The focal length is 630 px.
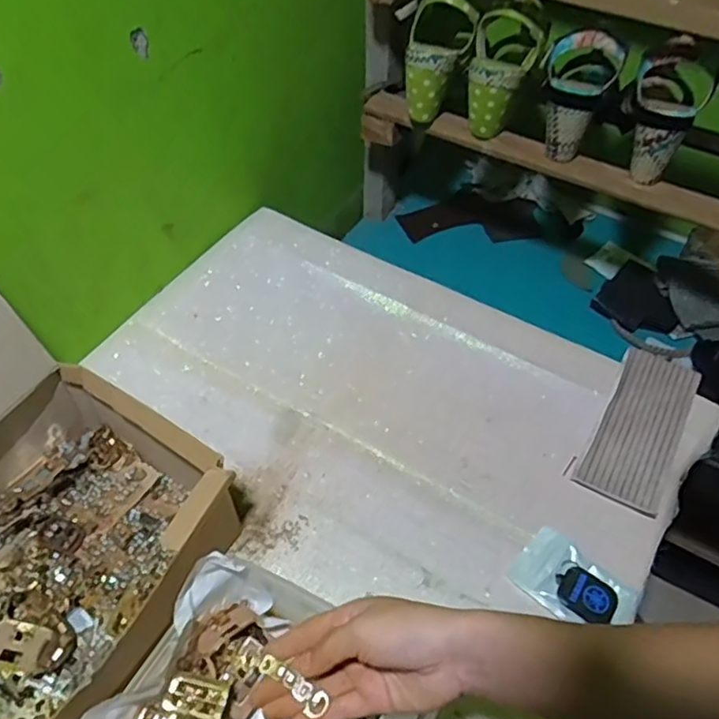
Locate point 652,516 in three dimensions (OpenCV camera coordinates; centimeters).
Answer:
(27.5, 14.8, 59.0)

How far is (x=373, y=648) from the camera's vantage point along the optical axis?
0.373 meters

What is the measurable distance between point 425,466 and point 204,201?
0.409 m

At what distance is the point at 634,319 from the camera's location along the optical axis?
0.895 metres

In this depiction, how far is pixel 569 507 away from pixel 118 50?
595mm

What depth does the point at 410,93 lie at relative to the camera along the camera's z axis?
0.785 metres

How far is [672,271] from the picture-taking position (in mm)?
929

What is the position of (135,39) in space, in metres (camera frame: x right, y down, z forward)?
(-0.206, -0.295, 0.590)

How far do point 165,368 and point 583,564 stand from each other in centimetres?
47.1

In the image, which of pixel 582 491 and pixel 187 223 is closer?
pixel 582 491

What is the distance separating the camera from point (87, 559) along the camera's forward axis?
546 millimetres

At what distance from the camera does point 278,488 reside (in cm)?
61.1

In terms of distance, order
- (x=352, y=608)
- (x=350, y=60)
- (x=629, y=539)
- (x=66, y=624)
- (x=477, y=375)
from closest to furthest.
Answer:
(x=352, y=608) < (x=66, y=624) < (x=629, y=539) < (x=477, y=375) < (x=350, y=60)

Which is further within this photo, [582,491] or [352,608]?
[582,491]

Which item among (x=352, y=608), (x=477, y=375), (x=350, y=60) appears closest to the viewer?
(x=352, y=608)

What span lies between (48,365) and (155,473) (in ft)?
0.452

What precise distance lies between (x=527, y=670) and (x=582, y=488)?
0.279 m

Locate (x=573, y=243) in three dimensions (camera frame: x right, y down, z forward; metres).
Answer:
(0.341, -0.185, 1.008)

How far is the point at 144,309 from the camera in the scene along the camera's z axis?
0.751 metres

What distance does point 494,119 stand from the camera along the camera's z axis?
74.5 centimetres

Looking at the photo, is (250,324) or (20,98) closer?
(20,98)

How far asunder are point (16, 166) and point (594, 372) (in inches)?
23.28

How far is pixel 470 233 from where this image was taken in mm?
1016
